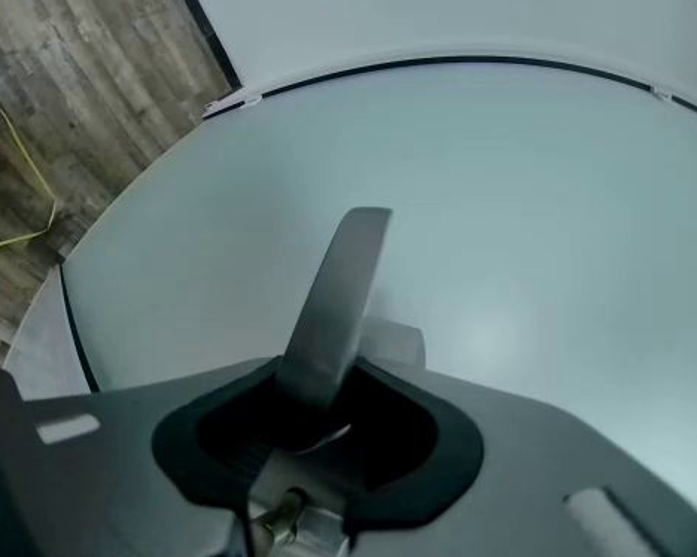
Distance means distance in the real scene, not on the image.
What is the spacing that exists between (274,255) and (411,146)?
19.9 cm

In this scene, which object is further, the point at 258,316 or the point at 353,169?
the point at 353,169

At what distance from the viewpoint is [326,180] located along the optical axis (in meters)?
0.23

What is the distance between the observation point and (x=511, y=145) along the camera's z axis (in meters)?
0.20

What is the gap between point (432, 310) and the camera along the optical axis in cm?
14.4

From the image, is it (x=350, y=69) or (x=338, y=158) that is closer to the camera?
(x=338, y=158)

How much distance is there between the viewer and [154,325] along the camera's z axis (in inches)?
7.41

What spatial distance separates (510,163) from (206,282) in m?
0.33

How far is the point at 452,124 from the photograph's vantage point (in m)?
0.24

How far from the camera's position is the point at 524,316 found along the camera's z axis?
0.12 m

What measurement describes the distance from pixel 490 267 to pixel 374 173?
0.15 metres

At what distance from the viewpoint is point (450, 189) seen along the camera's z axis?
0.19 metres

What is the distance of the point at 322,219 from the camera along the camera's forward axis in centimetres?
20.6

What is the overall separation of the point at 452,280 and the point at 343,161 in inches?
7.41

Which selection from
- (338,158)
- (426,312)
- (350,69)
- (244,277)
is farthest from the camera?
(350,69)

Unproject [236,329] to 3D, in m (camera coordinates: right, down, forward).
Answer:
(-0.088, 0.043, 0.165)

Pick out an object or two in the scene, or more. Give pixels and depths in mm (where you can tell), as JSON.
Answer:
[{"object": "handle", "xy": [341, 292]}, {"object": "door", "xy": [514, 203], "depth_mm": 166}]

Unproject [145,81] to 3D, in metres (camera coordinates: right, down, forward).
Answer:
(-0.710, -0.692, 0.419)
